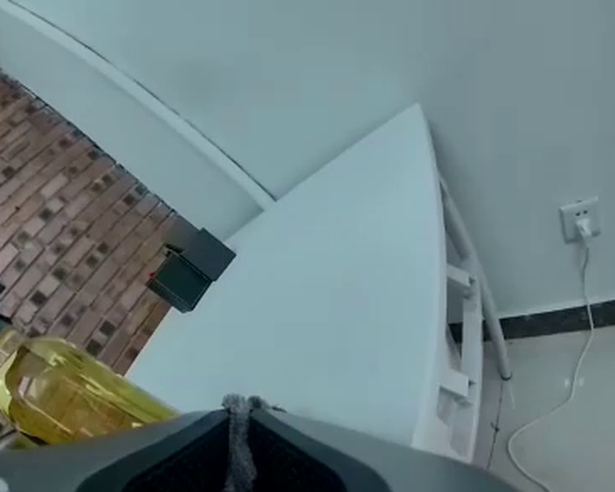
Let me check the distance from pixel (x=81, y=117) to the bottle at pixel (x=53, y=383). about 101.5 cm
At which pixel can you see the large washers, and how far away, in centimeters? no large washers visible
